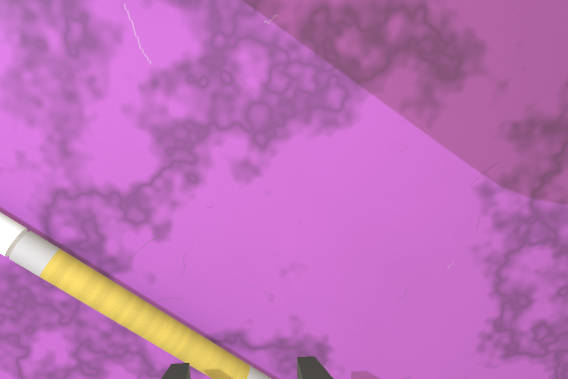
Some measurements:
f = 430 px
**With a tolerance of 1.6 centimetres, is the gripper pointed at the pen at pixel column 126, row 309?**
nope

